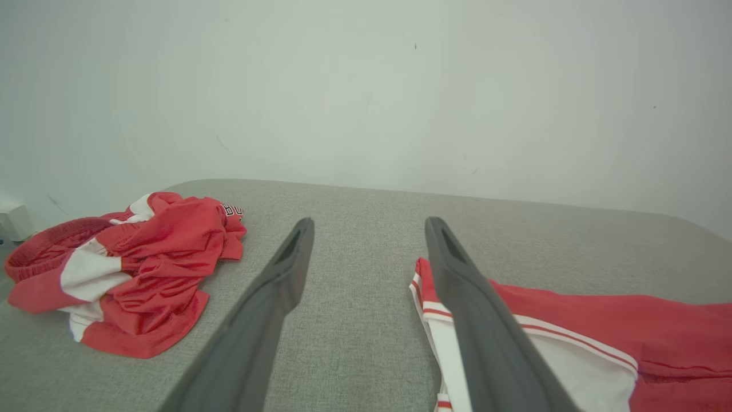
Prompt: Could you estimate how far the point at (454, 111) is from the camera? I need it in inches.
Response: 23.3 inches

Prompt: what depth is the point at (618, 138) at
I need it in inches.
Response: 24.3 inches

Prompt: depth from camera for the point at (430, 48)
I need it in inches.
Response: 21.1 inches

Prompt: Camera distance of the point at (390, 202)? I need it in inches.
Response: 17.1 inches

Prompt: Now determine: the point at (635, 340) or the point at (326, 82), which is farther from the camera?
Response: The point at (326, 82)

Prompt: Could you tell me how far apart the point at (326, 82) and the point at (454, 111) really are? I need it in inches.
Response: 10.9 inches

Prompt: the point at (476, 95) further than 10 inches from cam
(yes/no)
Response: Yes

